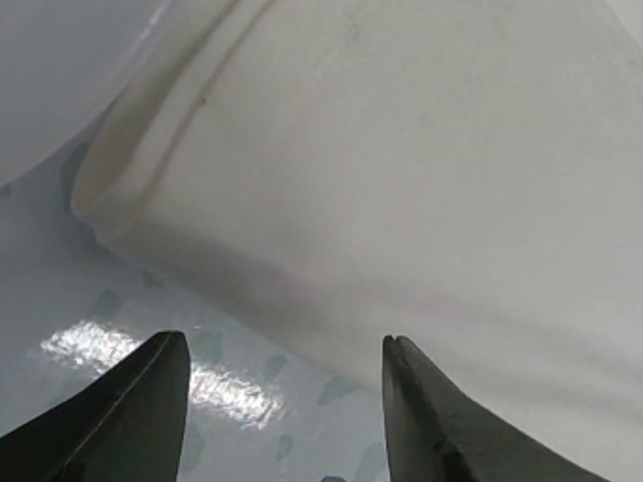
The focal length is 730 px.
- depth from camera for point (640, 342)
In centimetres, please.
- 25.0 cm.
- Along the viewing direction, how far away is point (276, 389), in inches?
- 7.8 in.
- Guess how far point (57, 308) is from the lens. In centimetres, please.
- 16.8 cm.
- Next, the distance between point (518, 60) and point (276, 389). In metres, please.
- 0.111 m.
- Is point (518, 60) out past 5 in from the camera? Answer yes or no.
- Yes.
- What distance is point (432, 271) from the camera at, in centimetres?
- 20.7 cm.
